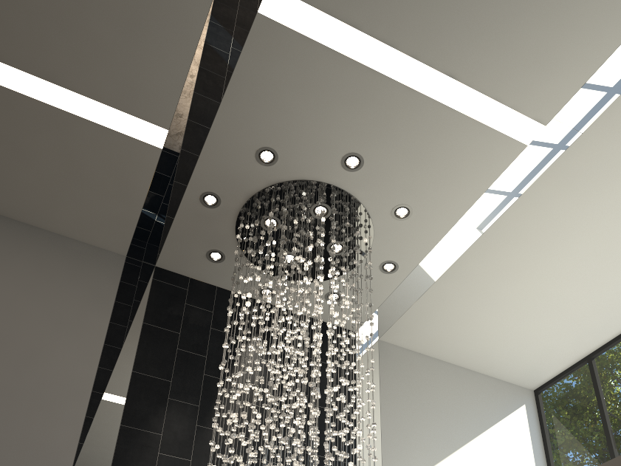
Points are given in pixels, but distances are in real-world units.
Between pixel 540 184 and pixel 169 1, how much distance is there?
3.25 meters

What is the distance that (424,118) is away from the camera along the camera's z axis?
531 centimetres

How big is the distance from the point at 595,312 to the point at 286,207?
12.0 feet

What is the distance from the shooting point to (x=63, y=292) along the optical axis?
5876 mm

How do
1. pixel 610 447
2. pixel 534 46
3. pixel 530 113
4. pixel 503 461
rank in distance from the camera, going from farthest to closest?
pixel 503 461 → pixel 610 447 → pixel 530 113 → pixel 534 46

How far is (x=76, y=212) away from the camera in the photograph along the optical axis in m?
6.09

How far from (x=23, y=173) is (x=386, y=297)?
3.65 metres

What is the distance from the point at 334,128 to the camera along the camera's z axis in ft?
17.7

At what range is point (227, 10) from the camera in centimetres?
479

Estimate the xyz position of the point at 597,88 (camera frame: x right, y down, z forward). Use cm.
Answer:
(210, -102, 509)

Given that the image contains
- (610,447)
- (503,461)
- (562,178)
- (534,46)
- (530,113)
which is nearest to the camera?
(534,46)

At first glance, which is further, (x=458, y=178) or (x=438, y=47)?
(x=458, y=178)

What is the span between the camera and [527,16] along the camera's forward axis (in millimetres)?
4752

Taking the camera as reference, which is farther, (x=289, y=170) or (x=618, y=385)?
(x=618, y=385)

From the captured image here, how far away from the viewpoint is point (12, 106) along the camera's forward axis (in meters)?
5.35

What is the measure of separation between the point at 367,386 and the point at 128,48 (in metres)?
3.92

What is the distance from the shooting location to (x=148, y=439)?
526cm

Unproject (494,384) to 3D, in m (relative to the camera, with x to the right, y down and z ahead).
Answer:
(2.28, 1.84, 7.70)

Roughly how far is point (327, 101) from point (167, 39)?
1232mm

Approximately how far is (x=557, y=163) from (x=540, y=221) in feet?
2.09

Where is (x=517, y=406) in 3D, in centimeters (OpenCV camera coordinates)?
(257, 210, 763)

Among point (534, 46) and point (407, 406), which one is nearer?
point (534, 46)

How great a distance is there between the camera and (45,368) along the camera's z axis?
529cm
